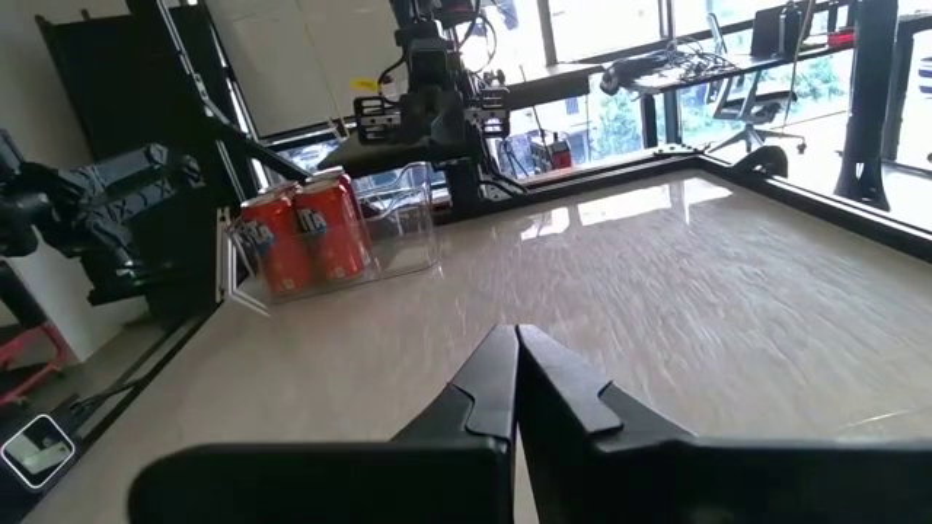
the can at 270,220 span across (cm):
5.9
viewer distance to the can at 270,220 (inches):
22.9
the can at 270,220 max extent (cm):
12.5
